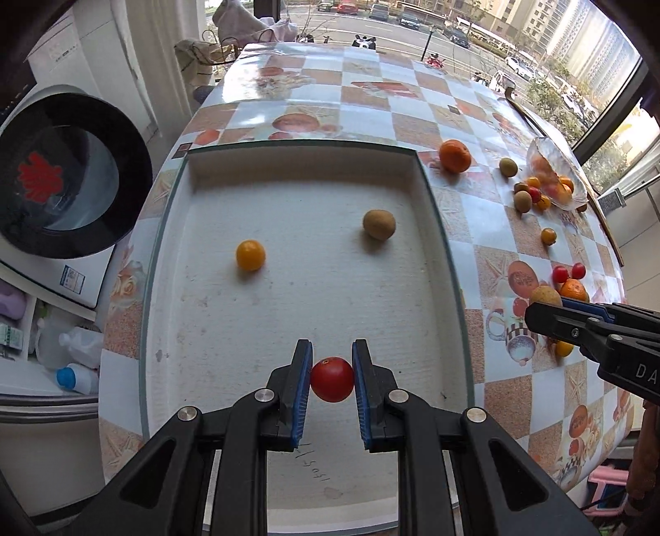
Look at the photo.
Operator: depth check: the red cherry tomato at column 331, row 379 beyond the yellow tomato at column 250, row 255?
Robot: no
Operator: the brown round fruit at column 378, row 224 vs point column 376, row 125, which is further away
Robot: Point column 376, row 125 sits farther back.
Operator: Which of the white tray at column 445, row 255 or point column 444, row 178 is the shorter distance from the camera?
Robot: That would be the white tray at column 445, row 255.
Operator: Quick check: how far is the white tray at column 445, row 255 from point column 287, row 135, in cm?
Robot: The distance is about 20.2 centimetres.
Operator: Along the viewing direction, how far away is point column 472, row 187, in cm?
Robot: 24.3 centimetres.
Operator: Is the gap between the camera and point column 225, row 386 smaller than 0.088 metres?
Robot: no
